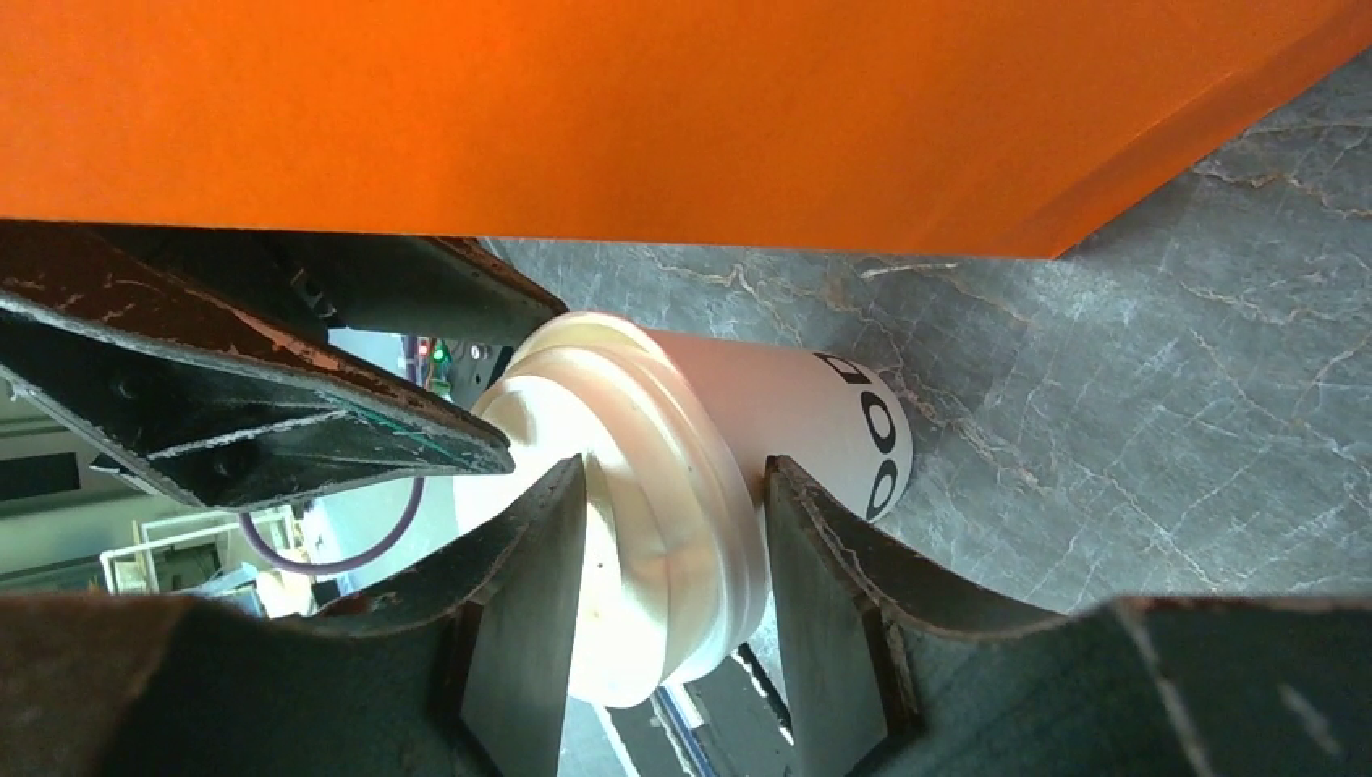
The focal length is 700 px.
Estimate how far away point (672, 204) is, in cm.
9.4
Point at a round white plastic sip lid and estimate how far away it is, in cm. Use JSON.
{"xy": [592, 397], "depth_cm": 14.7}
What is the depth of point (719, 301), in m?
0.28
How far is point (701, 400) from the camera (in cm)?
14.6
